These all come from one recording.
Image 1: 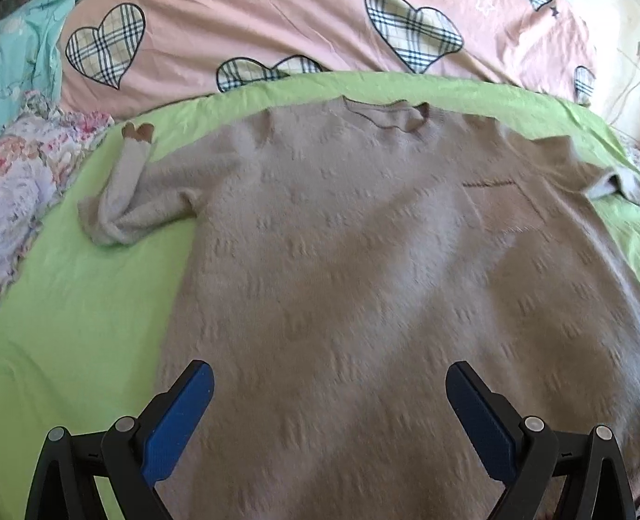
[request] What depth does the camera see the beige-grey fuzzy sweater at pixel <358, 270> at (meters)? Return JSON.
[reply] {"result_m": 0.21}
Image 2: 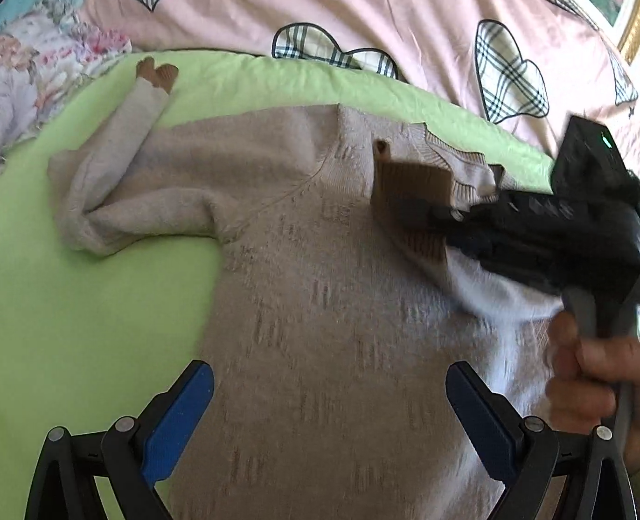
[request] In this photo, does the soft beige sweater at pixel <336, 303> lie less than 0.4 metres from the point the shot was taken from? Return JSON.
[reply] {"result": true}
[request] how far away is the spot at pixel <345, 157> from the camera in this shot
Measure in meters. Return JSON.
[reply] {"result_m": 0.26}
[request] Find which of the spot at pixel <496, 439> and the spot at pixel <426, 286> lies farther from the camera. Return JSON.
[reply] {"result": "spot at pixel <426, 286>"}
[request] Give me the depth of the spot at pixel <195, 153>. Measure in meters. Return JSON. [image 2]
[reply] {"result_m": 0.21}
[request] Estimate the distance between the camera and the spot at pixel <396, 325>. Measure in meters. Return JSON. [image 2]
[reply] {"result_m": 0.18}
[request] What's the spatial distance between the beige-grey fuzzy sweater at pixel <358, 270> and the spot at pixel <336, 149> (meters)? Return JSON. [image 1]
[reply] {"result_m": 0.19}
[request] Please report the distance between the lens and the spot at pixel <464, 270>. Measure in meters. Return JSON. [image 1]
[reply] {"result_m": 0.22}
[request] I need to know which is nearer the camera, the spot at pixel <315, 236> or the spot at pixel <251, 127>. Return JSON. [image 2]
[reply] {"result": "spot at pixel <315, 236>"}
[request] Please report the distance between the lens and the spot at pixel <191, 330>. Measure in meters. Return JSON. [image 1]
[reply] {"result_m": 0.19}
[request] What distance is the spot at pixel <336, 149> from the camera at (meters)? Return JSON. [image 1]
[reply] {"result_m": 0.33}
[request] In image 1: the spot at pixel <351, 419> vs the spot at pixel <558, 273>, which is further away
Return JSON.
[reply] {"result": "spot at pixel <558, 273>"}
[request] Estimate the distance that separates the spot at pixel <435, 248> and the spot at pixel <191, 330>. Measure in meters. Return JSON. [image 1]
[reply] {"result_m": 0.20}
